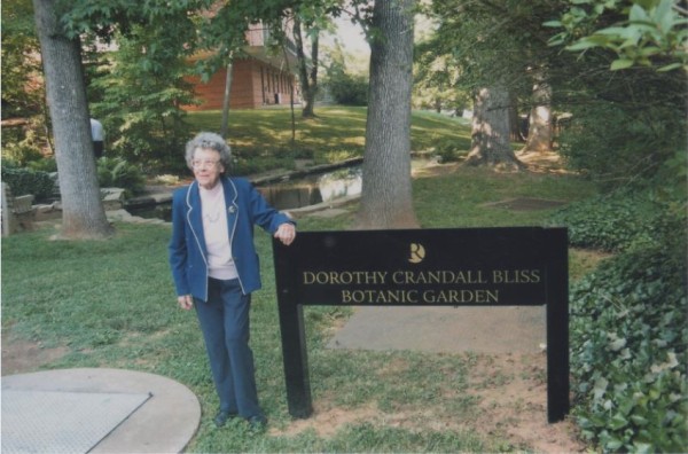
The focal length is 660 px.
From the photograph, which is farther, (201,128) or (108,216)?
(201,128)

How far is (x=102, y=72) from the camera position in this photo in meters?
21.8

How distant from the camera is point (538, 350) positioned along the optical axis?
4930mm

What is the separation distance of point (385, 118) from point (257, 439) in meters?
6.05

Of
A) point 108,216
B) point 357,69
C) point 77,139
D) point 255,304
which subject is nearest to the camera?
point 255,304

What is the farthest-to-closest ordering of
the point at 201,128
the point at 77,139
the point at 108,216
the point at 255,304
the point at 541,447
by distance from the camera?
the point at 201,128 → the point at 108,216 → the point at 77,139 → the point at 255,304 → the point at 541,447

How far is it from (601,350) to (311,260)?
1774mm

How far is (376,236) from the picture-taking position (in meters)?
3.75

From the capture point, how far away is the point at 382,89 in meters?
8.91

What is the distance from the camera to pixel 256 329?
5645 mm

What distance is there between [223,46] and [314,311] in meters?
4.34

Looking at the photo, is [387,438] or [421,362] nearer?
[387,438]

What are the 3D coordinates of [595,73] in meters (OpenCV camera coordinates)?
(1.37, -0.83, 3.57)

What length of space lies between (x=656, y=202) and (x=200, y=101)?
19005mm

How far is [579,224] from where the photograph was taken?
336 inches

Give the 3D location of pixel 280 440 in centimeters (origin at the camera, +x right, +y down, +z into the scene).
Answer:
(-36, 121, 371)

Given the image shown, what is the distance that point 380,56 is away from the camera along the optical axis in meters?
8.80

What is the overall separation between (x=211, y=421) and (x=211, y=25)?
242 inches

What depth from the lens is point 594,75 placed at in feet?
11.9

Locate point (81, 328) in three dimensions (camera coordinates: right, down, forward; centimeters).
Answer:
(-234, 91, 587)

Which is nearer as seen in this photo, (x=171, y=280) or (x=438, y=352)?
(x=438, y=352)

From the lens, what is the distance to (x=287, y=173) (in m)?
20.8

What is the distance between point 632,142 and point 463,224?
6.37 metres
